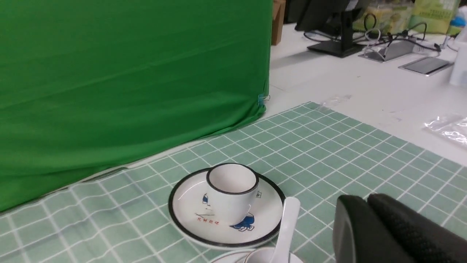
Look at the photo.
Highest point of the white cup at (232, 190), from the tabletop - 3 inches.
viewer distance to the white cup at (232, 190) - 20 inches.
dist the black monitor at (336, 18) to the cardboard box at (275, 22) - 10 inches.
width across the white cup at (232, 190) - 3 inches.
